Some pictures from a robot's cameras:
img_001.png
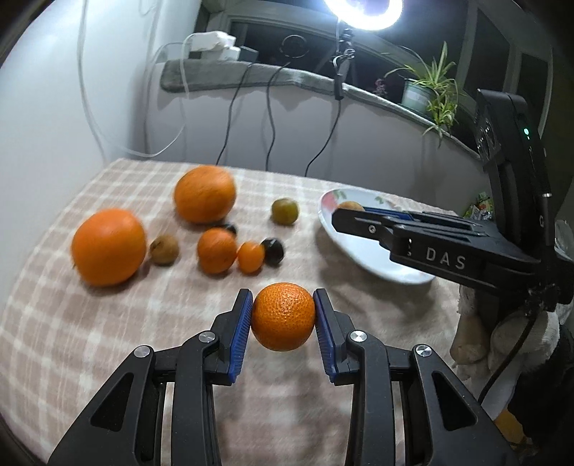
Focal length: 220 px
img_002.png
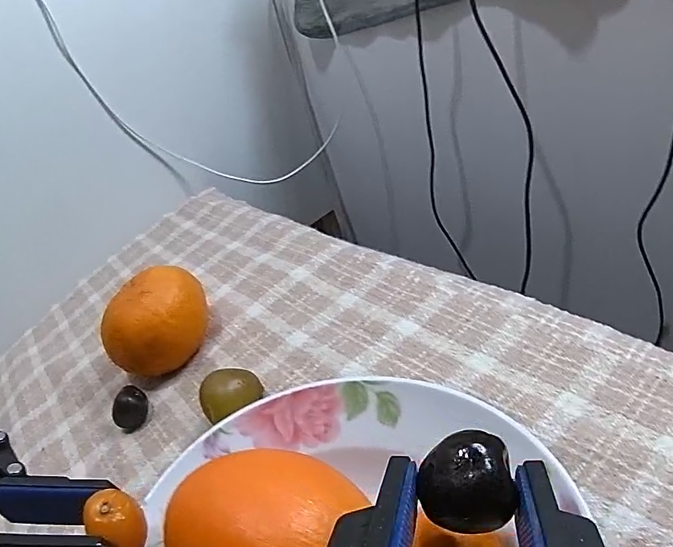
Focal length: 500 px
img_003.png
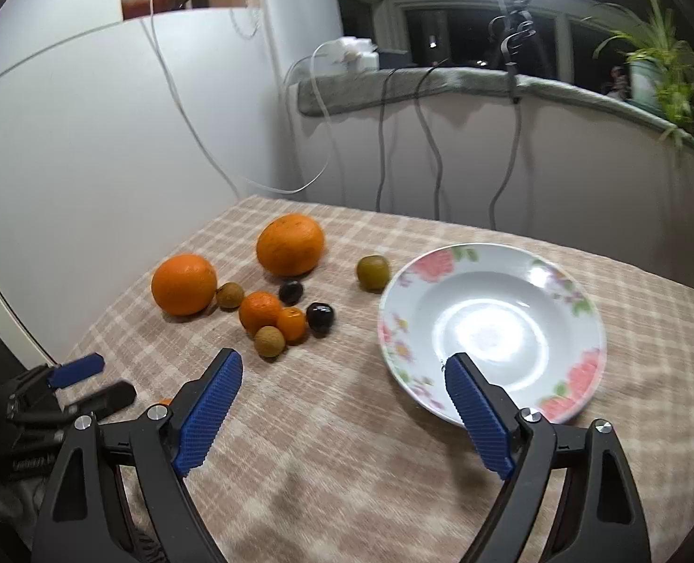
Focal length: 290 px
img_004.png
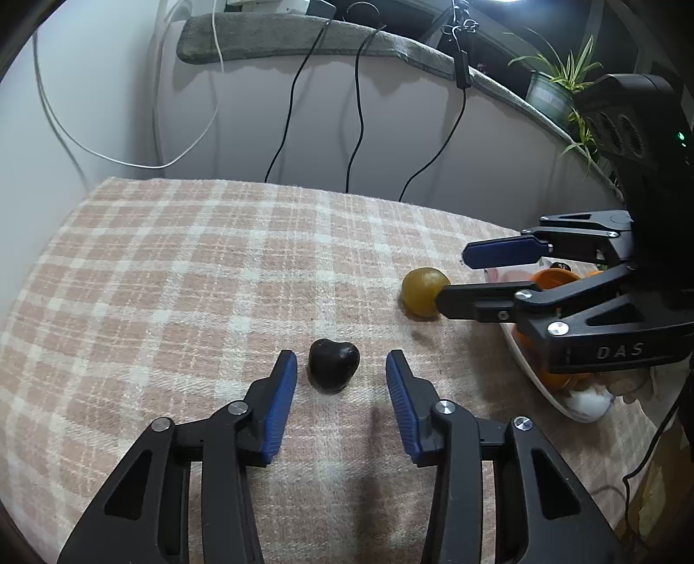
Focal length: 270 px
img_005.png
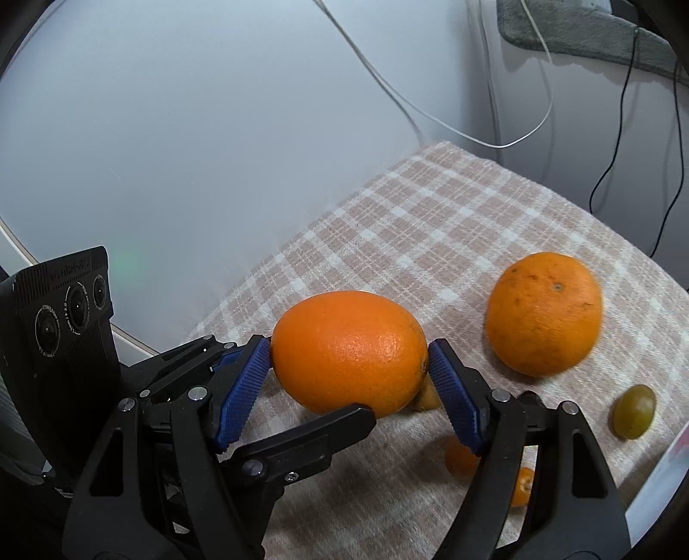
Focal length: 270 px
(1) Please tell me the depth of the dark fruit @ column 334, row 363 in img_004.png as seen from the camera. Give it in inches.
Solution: 4.7 inches.
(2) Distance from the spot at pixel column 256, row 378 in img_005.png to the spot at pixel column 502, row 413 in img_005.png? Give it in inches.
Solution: 3.6 inches.
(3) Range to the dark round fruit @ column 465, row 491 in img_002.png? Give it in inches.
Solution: 3.9 inches.
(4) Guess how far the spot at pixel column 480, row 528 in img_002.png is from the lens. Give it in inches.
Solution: 3.9 inches.
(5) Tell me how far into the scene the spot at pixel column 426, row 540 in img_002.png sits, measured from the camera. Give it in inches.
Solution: 4.7 inches.
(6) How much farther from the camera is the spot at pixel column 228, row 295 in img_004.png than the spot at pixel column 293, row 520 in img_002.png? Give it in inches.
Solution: 1.2 inches.
